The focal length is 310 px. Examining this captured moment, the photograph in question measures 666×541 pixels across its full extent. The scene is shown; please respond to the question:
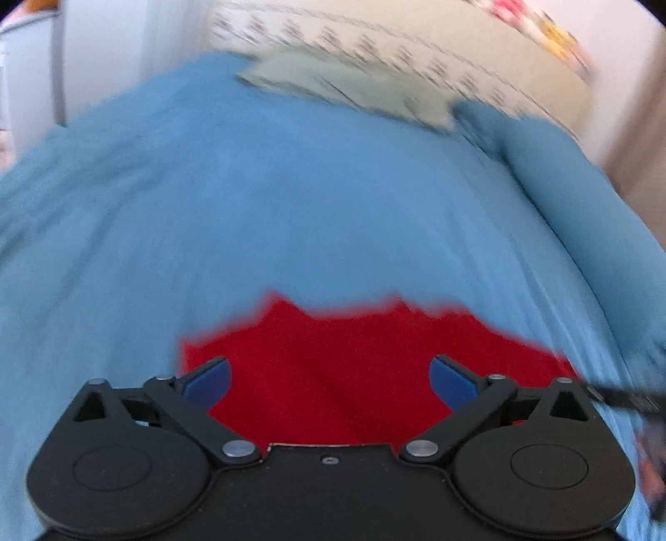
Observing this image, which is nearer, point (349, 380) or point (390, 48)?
point (349, 380)

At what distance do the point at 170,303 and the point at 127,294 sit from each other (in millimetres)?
49

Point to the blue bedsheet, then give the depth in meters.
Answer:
(250,208), 0.393 meters

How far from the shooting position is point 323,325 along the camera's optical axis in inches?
11.75

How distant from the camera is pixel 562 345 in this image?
37.0 cm

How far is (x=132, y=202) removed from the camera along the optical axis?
0.339m

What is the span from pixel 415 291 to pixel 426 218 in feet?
0.576

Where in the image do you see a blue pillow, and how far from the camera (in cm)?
(583, 208), 51.1 cm

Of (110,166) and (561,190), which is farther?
(561,190)

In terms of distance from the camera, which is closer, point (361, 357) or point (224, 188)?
point (361, 357)

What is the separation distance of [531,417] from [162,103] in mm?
801

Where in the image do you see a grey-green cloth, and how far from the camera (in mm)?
[354, 83], 803 mm

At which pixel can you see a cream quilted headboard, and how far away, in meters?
(416, 46), 0.968 meters

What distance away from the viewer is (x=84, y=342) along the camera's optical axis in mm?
217

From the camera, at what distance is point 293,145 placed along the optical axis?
54.8 centimetres

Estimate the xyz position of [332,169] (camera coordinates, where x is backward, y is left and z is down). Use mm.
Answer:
(-517, -5, -204)

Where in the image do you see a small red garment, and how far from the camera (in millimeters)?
[333,358], 276 millimeters

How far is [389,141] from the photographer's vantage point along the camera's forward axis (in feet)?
2.267

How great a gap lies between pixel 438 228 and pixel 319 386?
34.4cm

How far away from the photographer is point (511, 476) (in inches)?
1.76

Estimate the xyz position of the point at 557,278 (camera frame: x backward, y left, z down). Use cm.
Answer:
(-48.1, -44.4, -1.5)

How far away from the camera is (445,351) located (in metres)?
0.310
